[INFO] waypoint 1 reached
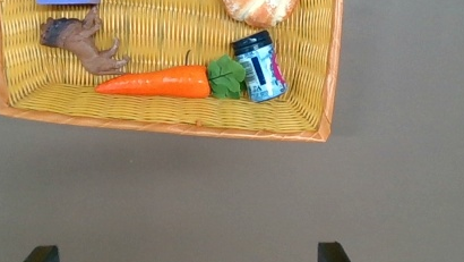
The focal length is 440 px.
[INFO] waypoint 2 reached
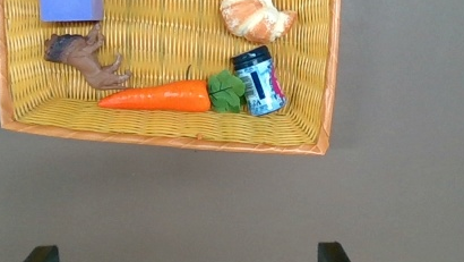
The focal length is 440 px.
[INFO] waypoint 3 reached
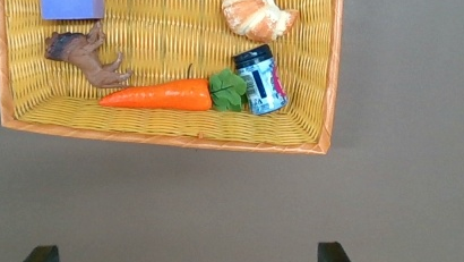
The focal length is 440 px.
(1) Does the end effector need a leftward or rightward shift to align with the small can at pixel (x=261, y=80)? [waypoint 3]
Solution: right
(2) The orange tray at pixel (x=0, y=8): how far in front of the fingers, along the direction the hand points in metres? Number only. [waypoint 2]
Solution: 0.353
